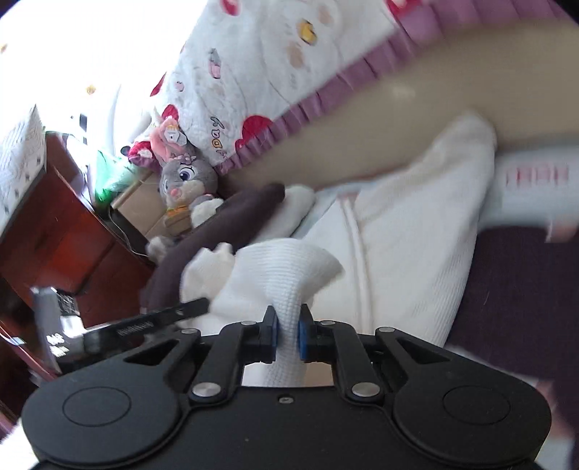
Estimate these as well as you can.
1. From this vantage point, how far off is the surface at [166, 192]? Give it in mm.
838 millimeters
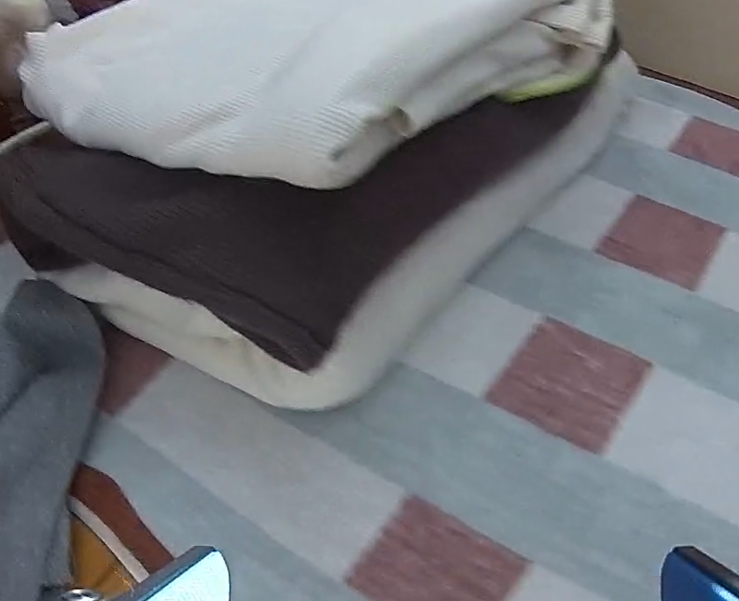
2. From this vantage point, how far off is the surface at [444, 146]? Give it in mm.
379 millimeters
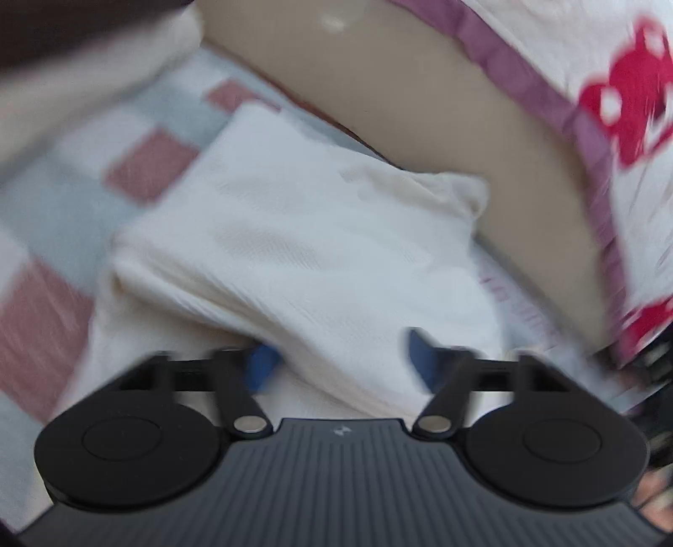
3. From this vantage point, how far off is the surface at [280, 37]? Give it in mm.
276 millimeters
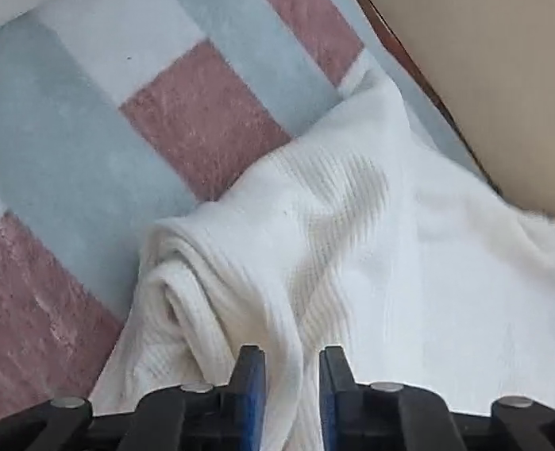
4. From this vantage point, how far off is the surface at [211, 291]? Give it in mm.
169 millimeters
